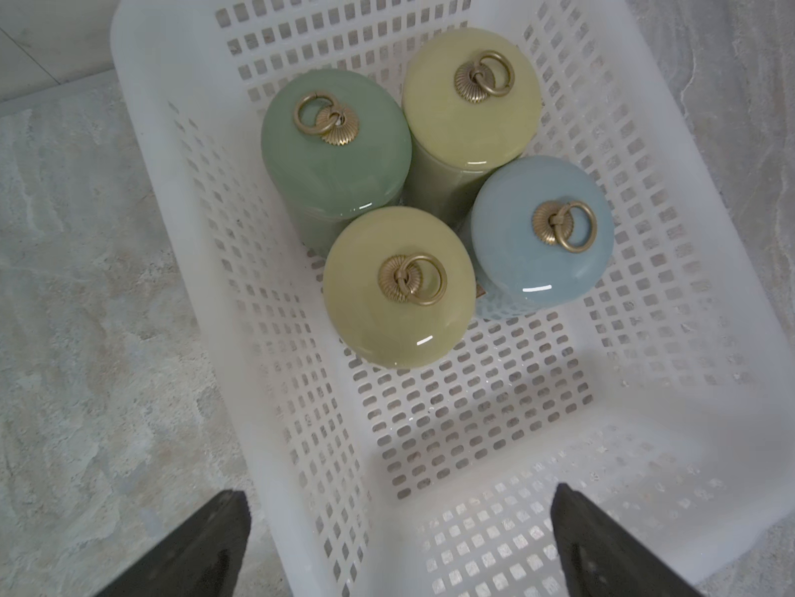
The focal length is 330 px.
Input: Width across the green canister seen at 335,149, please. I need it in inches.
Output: The green canister seen at 335,149: about 2.9 in.
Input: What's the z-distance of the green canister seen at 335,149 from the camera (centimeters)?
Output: 16.9 cm, roughly.
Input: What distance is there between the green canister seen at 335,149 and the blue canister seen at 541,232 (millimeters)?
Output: Estimated: 113 mm.
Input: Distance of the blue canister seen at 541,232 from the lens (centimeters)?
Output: 17.2 cm from the camera.
